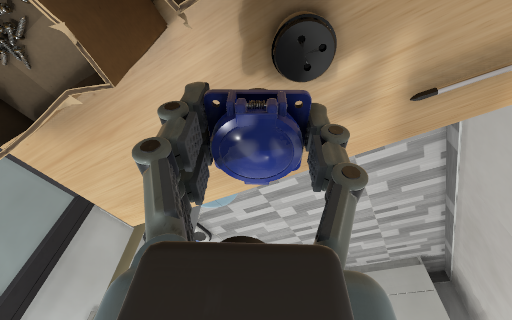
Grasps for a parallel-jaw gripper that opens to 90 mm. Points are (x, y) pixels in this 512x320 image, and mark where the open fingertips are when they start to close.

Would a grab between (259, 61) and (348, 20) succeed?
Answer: Yes

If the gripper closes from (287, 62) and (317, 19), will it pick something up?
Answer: No

